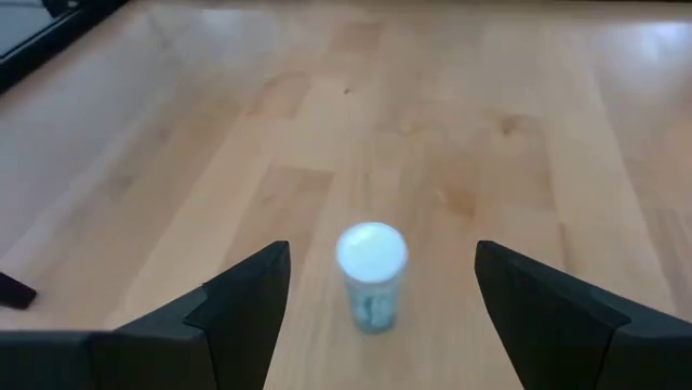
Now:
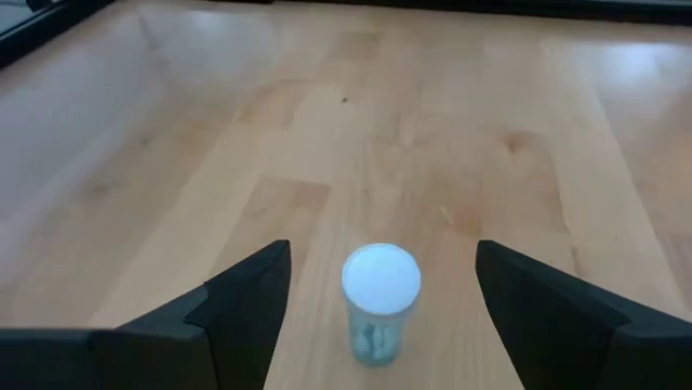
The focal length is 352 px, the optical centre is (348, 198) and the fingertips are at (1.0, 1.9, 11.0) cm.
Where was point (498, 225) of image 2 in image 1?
[491, 205]
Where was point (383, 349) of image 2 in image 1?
[380, 317]
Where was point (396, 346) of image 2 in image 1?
[392, 314]
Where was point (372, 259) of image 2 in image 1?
[363, 234]
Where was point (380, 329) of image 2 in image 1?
[377, 301]
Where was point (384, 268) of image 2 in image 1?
[373, 242]
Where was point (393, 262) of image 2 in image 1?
[381, 237]
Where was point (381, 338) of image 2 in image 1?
[378, 308]
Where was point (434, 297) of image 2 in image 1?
[428, 272]
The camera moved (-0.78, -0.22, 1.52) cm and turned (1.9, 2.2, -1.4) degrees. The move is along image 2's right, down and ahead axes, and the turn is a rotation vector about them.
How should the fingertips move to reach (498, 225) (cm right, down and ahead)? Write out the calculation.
Match in image 1: (491, 205)
Lens distortion: small
Corrected for the turn = (491, 205) rotated by (-1.9, -2.2, 1.4) degrees = (475, 220)
Parallax in x = 475 - 498 = -23 px
Pixels from centre = 475 - 348 = 127 px
Depth = (focal length * move right - pixels from centre * move ahead) / parallax = (352 * (-0.78) - 127 * 1.52) / (-23) = (-274.56 - 193.04) / (-23) = -467.6 / (-23) = 20.3 cm
Right of the camera = (x - centre x) * depth / focal length = (498 - 348) * 20.3 / 352 = 8.7 cm
Down from the camera = (y - centre y) * depth / focal length = (225 - 198) * 20.3 / 352 = 1.6 cm
Offset = (right, down, depth) - fingertips = (8.7, 1.6, 20.3) - (1.0, 1.9, 11.0) = (7.7, -0.3, 9.3) cm
Between the fingers? no
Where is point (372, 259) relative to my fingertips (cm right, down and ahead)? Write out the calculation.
Match in image 1: (363, 234)
Lens distortion: small
Corrected for the turn = (363, 234) rotated by (-1.9, -2.2, 1.4) degrees = (348, 246)
Parallax in x = 348 - 372 = -24 px
Pixels from centre = 348 - 348 = 0 px
Depth = (focal length * move right - pixels from centre * move ahead) / parallax = (352 * (-0.78) - 0 * 1.52) / (-24) = (-274.56 - 0) / (-24) = -274.56 / (-24) = 11.4 cm
Right of the camera = (x - centre x) * depth / focal length = (372 - 348) * 11.4 / 352 = 0.8 cm
Down from the camera = (y - centre y) * depth / focal length = (259 - 198) * 11.4 / 352 = 2.0 cm
Offset = (right, down, depth) - fingertips = (0.8, 2.0, 11.4) - (1.0, 1.9, 11.0) = (-0.2, 0.1, 0.4) cm
Between the fingers? yes
